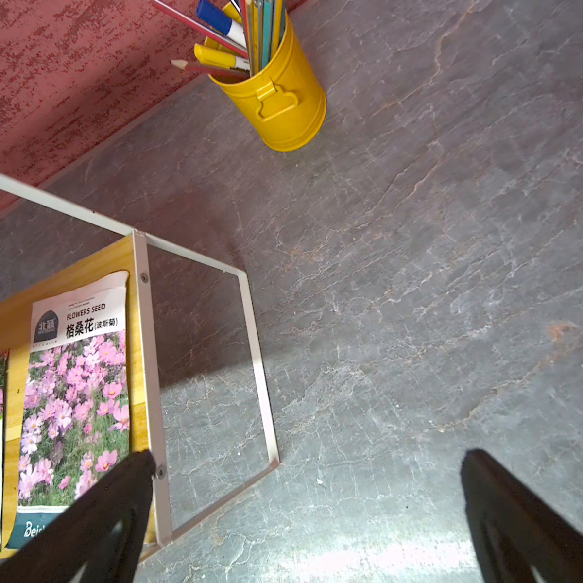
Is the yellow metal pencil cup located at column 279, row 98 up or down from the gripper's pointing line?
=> up
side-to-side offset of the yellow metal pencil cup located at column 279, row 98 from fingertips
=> left by 2.5cm
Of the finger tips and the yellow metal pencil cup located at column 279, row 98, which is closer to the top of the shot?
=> the yellow metal pencil cup located at column 279, row 98
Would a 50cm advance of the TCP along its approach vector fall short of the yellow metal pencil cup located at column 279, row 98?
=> no
